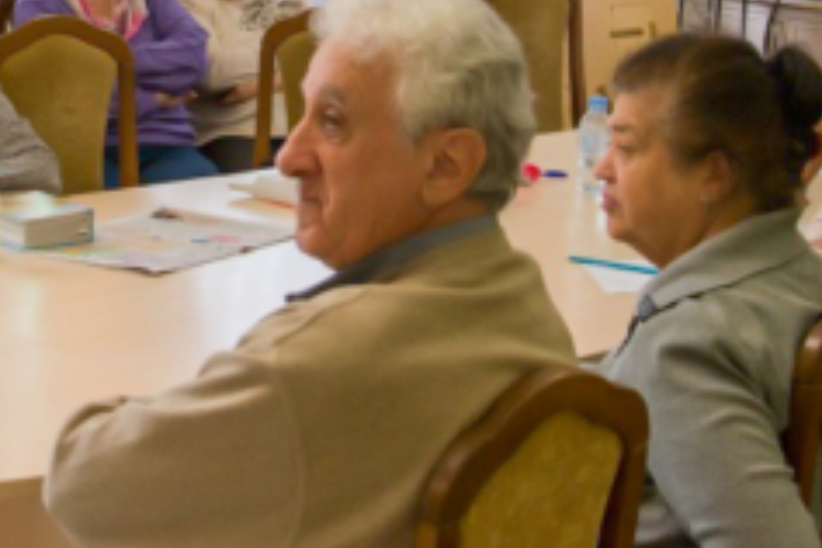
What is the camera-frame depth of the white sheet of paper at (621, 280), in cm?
313.9
